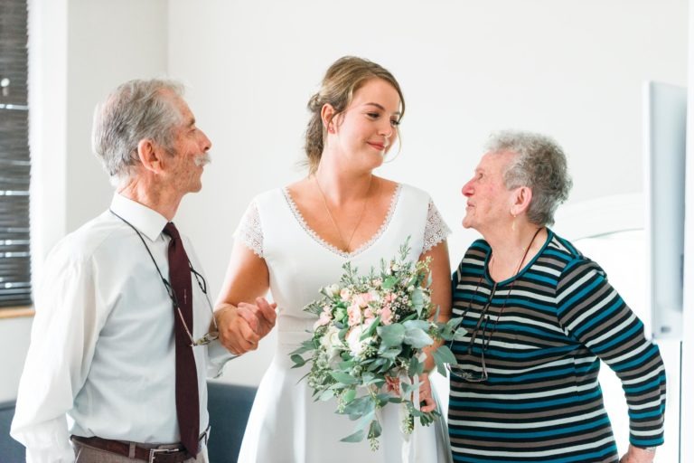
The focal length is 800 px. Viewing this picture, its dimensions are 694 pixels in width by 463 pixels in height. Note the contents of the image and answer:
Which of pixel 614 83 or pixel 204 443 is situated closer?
pixel 204 443

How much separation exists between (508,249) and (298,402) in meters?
0.81

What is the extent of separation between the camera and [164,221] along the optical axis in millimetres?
2098

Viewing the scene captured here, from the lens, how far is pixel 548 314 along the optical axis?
7.73 ft

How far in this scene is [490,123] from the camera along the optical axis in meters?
3.91

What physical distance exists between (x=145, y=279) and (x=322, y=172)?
2.82ft

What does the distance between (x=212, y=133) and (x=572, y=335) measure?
288cm

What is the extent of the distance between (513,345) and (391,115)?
0.82m

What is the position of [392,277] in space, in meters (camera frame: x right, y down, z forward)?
(0.12, 0.12, 2.08)

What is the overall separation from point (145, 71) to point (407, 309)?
3050 millimetres

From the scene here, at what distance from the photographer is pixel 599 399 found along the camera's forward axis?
8.01 ft

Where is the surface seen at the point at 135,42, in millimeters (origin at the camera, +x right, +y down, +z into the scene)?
(-1195, -1072, 4516)

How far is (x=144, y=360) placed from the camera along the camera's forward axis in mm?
1981

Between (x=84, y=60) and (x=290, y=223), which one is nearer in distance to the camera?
(x=290, y=223)

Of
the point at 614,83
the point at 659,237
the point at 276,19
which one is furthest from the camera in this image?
the point at 276,19

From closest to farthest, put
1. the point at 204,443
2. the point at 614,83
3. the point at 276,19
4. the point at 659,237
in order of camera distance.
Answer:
the point at 659,237
the point at 204,443
the point at 614,83
the point at 276,19

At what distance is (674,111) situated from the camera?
1.59 metres

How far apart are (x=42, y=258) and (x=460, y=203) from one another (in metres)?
2.14

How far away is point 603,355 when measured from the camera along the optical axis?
7.70ft

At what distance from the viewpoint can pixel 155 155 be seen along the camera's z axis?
2082 mm

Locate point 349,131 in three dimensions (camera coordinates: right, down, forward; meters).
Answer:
(0.01, -0.32, 2.54)

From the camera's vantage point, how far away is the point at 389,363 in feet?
6.63

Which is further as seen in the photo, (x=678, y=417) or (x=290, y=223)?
(x=678, y=417)
